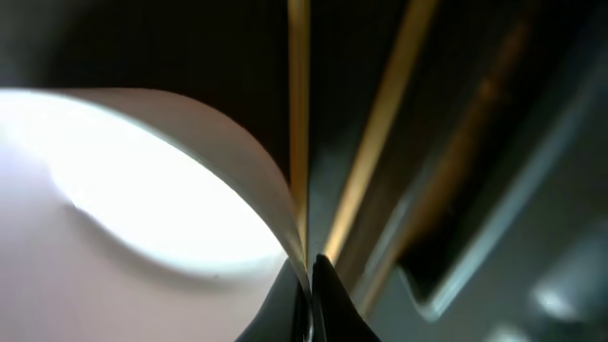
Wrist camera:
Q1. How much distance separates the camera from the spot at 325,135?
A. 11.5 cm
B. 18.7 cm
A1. A.

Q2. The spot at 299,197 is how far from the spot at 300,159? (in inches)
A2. 0.7 in

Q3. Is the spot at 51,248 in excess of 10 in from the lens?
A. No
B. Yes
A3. A.

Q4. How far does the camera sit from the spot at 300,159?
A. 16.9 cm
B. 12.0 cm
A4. B.

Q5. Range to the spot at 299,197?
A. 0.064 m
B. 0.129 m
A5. B.

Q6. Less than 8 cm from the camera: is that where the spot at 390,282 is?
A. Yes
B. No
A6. B.

